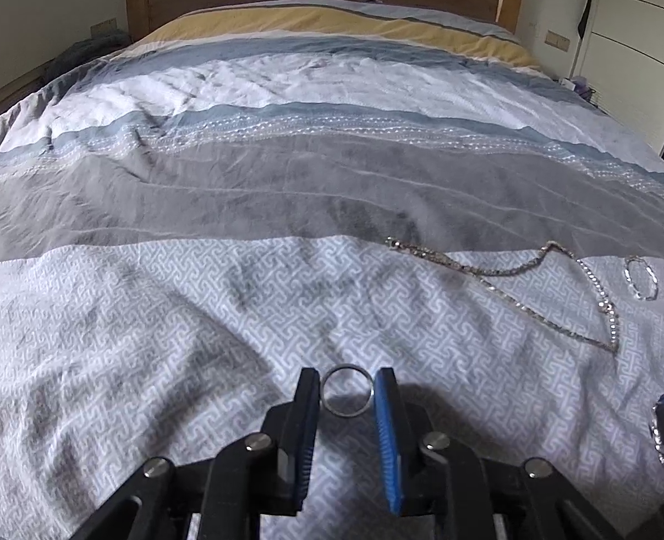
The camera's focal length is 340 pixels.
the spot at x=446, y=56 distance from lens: 722 mm
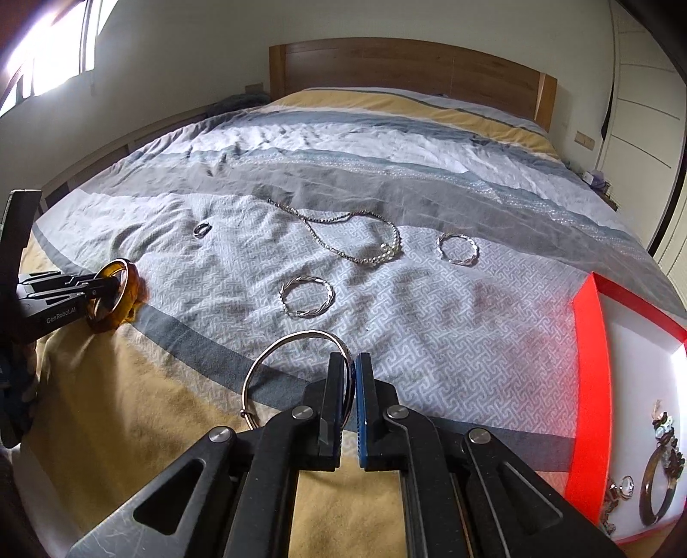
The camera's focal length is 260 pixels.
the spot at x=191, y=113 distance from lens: 1275 mm
